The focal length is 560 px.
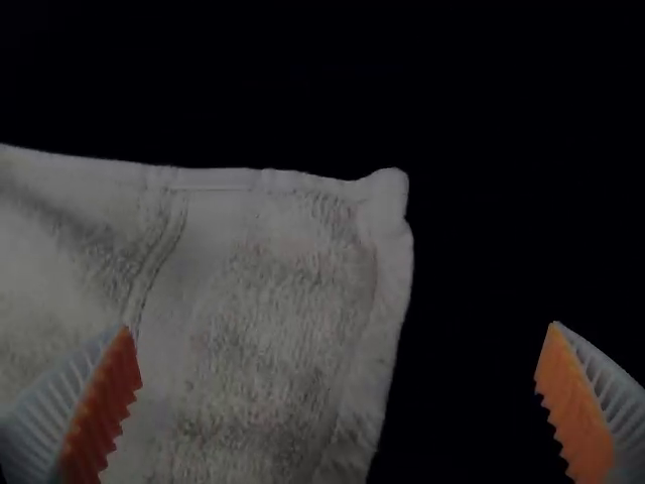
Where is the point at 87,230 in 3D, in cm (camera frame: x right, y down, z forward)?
(-9.2, -0.8, 19.4)

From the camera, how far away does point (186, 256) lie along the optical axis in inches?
7.30

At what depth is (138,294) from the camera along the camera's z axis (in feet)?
0.590

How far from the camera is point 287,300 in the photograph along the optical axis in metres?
0.174

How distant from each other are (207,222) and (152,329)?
0.042m

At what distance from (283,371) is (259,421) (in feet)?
0.057

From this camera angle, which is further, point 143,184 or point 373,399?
point 143,184

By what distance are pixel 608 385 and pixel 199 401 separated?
12.0cm

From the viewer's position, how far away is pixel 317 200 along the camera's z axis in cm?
18.5

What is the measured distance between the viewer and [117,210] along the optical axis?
0.199 m

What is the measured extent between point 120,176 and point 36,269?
2.01 inches

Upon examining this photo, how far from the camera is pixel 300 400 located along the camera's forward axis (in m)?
0.162

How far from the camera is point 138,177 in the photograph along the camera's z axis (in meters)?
0.204

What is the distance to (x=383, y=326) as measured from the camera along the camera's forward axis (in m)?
0.164

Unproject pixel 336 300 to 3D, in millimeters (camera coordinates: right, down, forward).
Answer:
(2, 15, 172)

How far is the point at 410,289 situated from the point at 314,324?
0.102 feet

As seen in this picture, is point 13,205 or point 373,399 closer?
point 373,399

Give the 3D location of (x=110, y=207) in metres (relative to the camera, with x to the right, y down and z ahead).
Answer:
(-0.085, -0.017, 0.200)

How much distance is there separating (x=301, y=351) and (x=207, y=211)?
0.062m

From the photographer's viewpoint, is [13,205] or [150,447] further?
[13,205]

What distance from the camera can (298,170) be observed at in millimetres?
192
